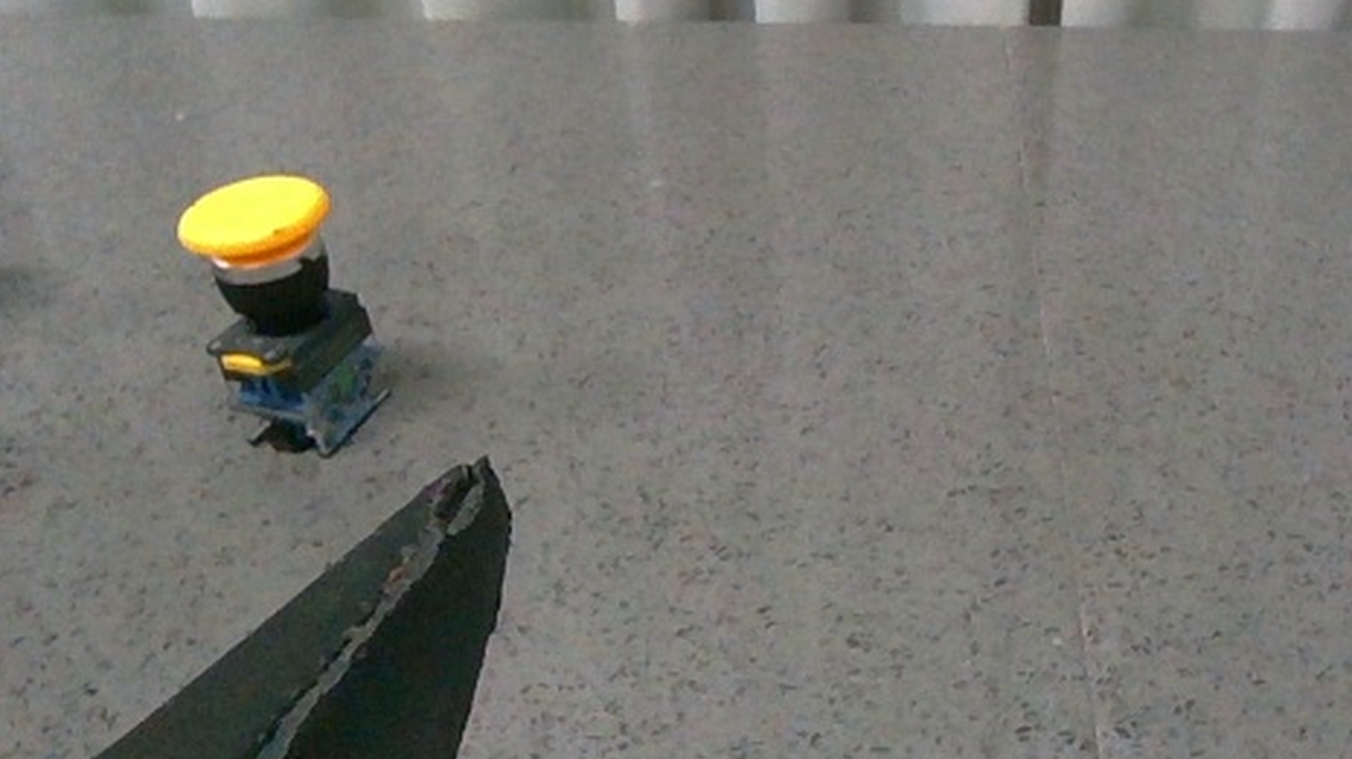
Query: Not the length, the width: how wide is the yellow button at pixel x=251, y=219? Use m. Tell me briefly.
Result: My estimate is 0.037 m.
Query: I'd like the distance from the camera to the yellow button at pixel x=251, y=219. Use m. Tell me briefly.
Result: It's about 0.311 m away.
